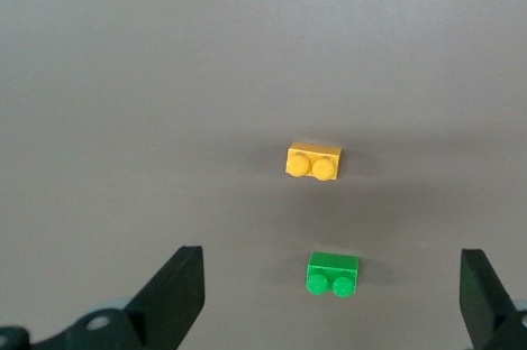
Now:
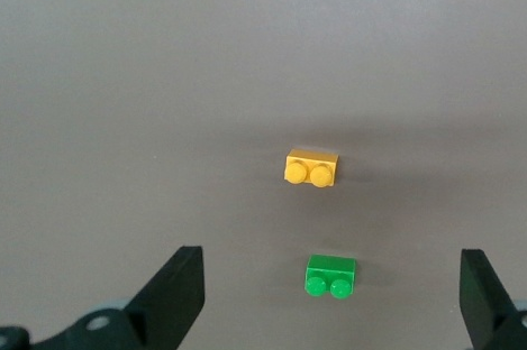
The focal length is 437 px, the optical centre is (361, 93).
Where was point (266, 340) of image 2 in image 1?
[265, 340]
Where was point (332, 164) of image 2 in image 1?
[335, 157]
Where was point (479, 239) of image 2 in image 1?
[486, 237]
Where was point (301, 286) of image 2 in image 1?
[302, 284]
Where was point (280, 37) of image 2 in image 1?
[282, 26]
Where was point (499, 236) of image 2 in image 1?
[507, 233]
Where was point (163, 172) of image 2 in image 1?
[160, 164]
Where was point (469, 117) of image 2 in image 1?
[477, 110]
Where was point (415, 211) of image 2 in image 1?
[420, 207]
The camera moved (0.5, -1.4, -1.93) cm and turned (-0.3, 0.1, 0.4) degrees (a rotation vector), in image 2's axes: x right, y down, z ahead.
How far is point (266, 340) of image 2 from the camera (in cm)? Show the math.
Same point in image 1: (265, 340)
Lens distortion: small
Without the rotation = (265, 340) rotated by (0.3, -0.1, -0.4) degrees = (266, 338)
Parallax in y = 338 - 340 = -2 px, too small to triangulate
Estimated depth: about 61.8 cm
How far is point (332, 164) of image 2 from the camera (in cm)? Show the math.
Same point in image 1: (335, 157)
Lens distortion: small
Without the rotation = (335, 157) rotated by (0.3, -0.1, -0.4) degrees = (335, 155)
Parallax in y = 155 - 164 = -9 px, too small to triangulate
Estimated depth: about 54.9 cm
